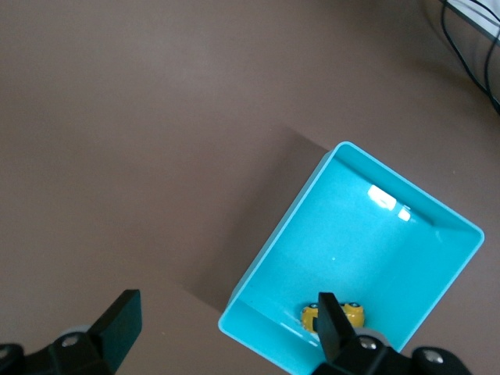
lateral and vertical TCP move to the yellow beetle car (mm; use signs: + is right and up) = [+183, -181]
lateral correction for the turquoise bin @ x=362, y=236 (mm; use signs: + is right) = +202
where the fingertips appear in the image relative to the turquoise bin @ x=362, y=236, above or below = below
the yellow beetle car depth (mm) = 500
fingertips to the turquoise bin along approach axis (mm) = 344
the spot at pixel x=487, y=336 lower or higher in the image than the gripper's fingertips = lower
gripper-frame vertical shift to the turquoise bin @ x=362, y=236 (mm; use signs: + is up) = -62
